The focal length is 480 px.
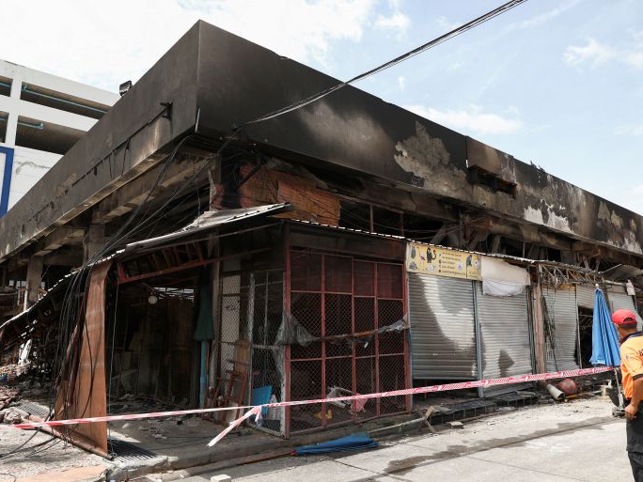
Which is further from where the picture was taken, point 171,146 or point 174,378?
point 174,378

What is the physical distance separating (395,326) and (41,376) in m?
11.9

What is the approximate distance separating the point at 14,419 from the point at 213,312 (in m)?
4.26

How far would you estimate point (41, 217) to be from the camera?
16.2 m

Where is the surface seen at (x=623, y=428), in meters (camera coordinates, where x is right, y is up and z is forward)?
(5.45, -3.39, 8.50)

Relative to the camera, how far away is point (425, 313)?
10.5 metres

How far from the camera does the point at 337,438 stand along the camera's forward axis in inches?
324

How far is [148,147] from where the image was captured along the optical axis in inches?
384

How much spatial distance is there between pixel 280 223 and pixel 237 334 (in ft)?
8.61

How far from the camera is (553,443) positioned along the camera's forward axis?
7628 mm

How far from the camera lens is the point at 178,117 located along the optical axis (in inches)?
349

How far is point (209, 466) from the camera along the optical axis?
6.78 metres

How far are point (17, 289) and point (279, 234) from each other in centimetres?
1686

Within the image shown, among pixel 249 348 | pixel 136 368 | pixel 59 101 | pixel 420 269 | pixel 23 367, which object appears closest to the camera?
pixel 249 348

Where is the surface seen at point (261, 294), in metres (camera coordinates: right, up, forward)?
(-1.12, -1.00, 9.05)

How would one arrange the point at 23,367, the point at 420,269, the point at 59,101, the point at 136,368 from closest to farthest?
the point at 420,269 < the point at 136,368 < the point at 23,367 < the point at 59,101

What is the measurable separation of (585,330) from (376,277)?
412 inches

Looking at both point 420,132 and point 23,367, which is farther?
point 23,367

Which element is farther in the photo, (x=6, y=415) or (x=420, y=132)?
(x=420, y=132)

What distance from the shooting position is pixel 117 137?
11.4 m

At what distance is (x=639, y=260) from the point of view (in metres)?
23.2

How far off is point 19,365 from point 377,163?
656 inches

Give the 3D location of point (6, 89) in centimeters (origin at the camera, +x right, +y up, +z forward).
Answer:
(-2645, 1271, 4117)
